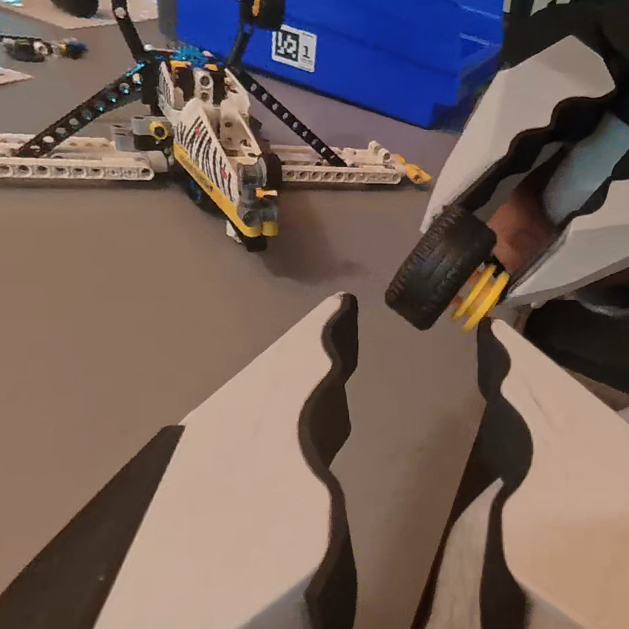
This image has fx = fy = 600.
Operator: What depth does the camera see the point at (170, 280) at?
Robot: Around 29.3cm.
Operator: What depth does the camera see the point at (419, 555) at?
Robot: Around 17.6cm.
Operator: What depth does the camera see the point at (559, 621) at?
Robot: Around 6.0cm.
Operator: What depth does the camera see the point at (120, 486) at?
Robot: Around 8.9cm.
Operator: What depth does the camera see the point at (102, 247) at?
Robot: Around 30.8cm.
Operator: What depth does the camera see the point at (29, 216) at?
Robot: Around 32.5cm.
